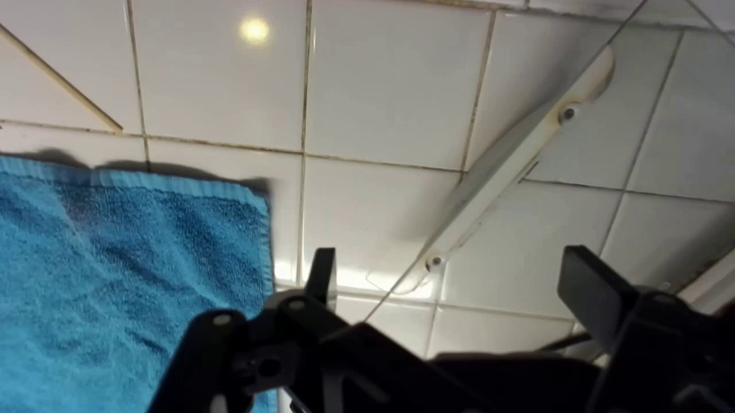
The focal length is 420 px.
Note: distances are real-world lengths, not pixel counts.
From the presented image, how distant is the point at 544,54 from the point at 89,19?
0.289 m

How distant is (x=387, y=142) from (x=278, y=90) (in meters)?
0.081

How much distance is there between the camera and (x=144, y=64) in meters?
0.279

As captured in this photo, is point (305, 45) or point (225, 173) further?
point (225, 173)

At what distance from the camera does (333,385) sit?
0.095 m

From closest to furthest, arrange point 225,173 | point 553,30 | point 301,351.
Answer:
point 301,351, point 553,30, point 225,173

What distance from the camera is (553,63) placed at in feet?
0.865

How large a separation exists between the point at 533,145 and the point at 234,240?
8.72 inches

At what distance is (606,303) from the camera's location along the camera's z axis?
0.132 meters

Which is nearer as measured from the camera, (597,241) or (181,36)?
(181,36)

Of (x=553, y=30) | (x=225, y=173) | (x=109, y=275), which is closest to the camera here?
(x=553, y=30)

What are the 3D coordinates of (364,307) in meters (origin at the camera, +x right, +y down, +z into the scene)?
(-0.005, 0.081, 0.347)

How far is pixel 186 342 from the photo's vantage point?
0.323 ft

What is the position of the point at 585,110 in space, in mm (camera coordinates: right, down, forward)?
(139, -64, 274)

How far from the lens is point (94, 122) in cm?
29.7

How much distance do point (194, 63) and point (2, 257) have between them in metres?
0.234

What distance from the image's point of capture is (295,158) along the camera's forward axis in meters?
0.298

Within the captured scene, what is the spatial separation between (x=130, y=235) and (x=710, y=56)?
1.350 feet

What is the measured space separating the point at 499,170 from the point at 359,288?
0.148 metres

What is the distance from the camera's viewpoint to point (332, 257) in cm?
14.9

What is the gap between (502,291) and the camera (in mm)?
333

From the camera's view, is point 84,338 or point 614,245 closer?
point 614,245

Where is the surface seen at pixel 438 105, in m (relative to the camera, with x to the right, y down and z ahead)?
(0.045, -0.069, 0.278)
